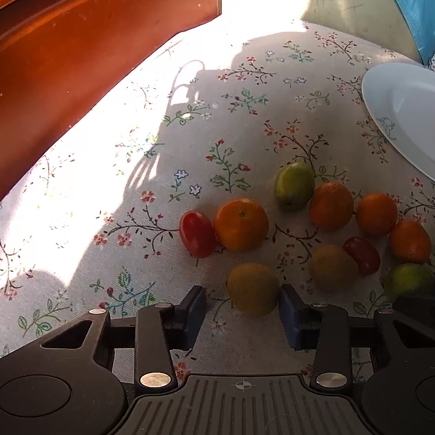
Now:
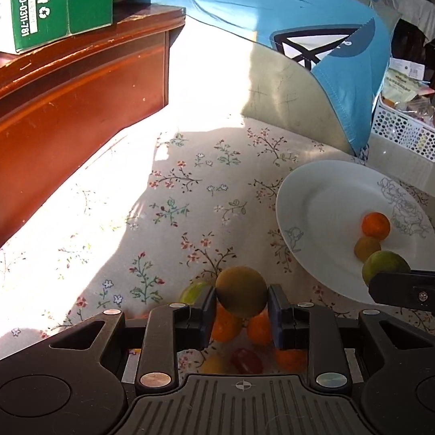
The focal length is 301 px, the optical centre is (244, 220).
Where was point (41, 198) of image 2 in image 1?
[91, 100]
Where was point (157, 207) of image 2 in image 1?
[231, 97]
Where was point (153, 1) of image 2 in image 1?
out of view
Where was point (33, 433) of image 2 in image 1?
on the gripper
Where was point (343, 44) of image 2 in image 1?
out of view
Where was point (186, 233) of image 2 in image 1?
[269, 120]
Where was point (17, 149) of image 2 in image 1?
[65, 43]
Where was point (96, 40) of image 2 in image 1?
out of view
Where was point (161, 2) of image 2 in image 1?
out of view
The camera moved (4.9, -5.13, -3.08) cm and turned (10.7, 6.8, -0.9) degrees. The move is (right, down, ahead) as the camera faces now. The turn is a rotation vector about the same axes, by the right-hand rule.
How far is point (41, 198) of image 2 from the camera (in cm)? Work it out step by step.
In image 1: (91, 100)
Lens distortion: too large to triangulate
Depth by eye: about 29.3 cm
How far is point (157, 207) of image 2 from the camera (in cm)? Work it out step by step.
In image 1: (231, 97)
Lens distortion: too large to triangulate
Depth by eye: about 31.3 cm
